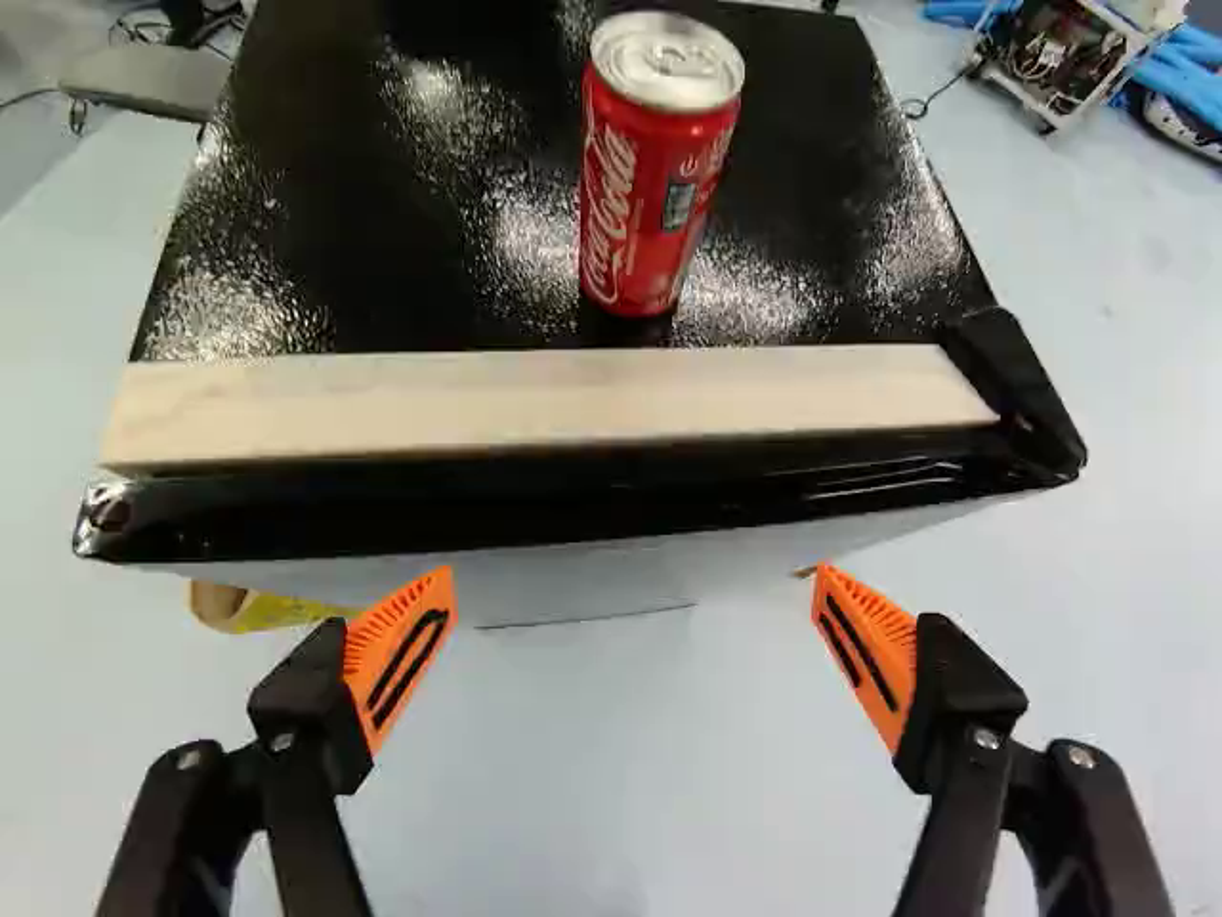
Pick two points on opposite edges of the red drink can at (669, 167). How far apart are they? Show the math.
True span ≈ 5.5 cm
Edges: (580, 155), (718, 174)
Apparent span = √((718 - 580)² + (174 - 155)²) = 139 px
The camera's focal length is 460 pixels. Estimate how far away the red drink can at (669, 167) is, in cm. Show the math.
Depth = focal length × true span / apparent span = 460 × 5.5 / 139 = 18.2 cm
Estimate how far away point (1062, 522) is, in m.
1.214
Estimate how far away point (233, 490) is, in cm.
19.4
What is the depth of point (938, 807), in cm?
9.1
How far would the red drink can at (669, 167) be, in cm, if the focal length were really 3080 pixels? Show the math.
Depth = focal length × true span / apparent span = 3080 × 5.5 / 139 = 121.9 cm
